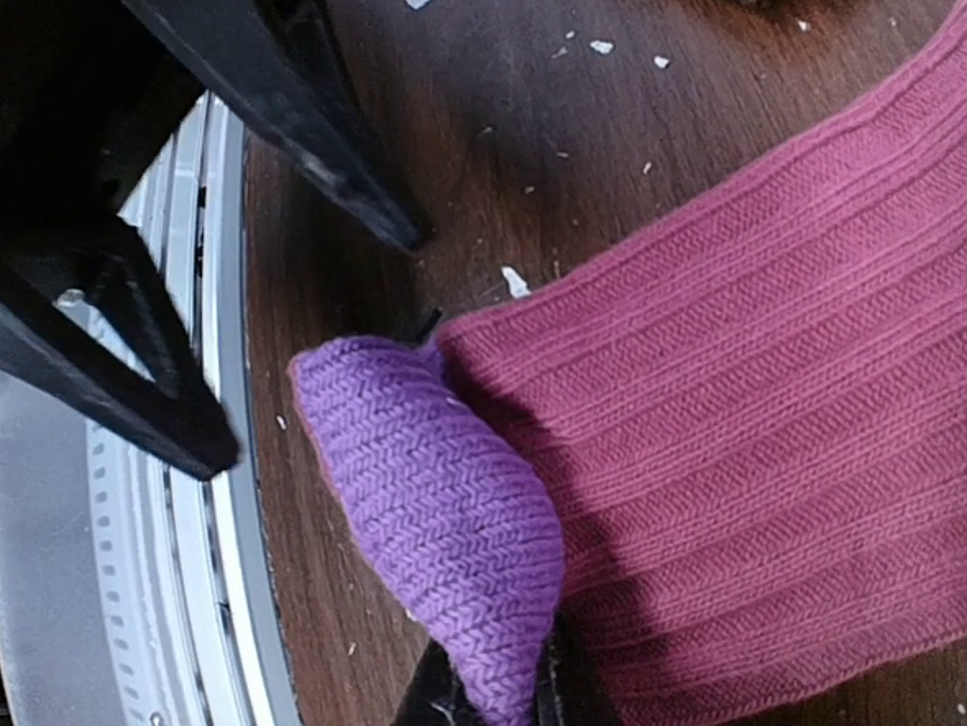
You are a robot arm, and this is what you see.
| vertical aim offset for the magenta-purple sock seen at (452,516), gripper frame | 1.3 inches up |
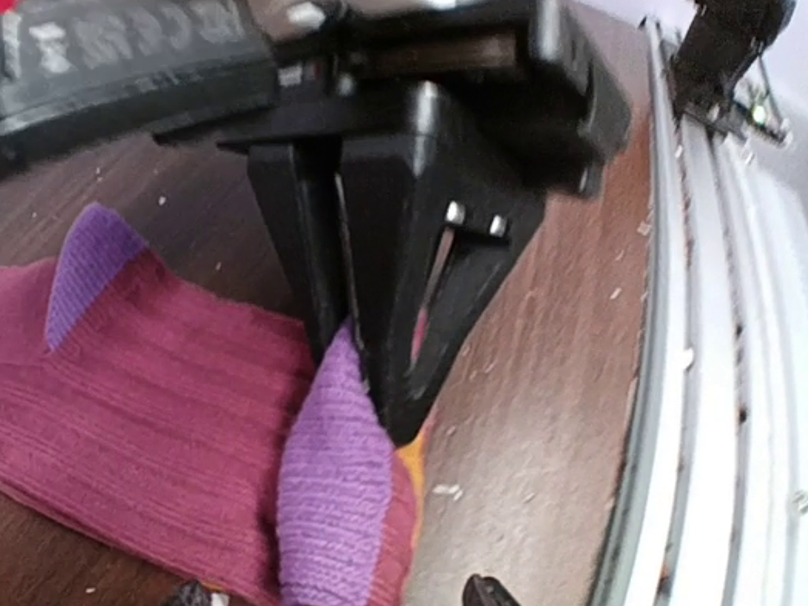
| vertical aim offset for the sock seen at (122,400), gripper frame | 0.5 inches up |
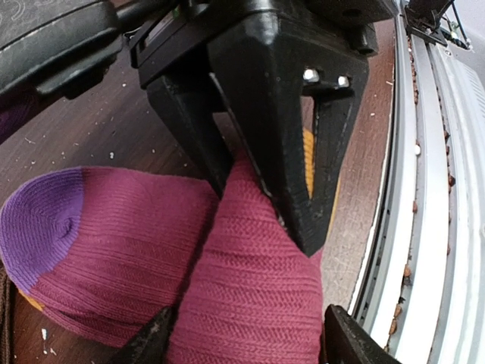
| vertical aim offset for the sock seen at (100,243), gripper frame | 1.0 inches up |
